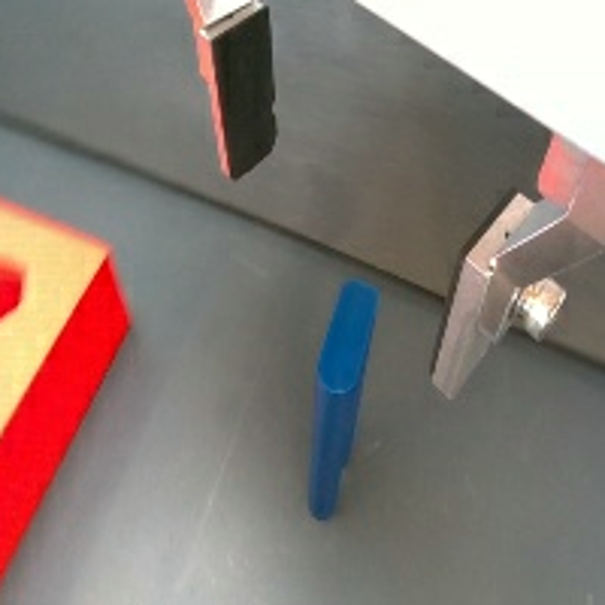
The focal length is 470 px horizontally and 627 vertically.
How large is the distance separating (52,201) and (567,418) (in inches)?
14.16

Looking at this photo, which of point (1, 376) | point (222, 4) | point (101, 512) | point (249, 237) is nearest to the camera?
point (222, 4)

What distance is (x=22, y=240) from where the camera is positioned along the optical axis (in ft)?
0.851

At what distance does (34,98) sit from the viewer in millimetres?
369

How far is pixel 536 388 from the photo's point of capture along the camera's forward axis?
0.924 feet

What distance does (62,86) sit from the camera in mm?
361

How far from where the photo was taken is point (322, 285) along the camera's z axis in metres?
0.315

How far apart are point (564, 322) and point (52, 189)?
1.167 ft

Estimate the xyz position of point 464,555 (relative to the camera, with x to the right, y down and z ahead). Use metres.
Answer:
(0.083, 0.098, 0.235)

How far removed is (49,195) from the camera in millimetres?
347

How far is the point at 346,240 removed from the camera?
1.036ft

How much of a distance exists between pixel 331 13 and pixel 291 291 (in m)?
0.134

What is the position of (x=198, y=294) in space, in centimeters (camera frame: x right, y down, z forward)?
(-6.7, -0.3, 30.9)

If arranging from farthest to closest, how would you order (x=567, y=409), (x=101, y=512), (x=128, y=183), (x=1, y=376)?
(x=128, y=183) > (x=567, y=409) > (x=101, y=512) > (x=1, y=376)

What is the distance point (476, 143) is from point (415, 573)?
7.48 inches

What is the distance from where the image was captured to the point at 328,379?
0.543ft

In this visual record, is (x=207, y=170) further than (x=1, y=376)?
Yes

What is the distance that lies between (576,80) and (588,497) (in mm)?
240

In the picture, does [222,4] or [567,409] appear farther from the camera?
[567,409]

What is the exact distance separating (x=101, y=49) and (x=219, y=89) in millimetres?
255

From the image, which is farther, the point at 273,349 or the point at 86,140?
the point at 86,140

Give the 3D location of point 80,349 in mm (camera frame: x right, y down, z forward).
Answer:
(-117, 19, 251)

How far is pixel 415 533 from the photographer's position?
23.9cm
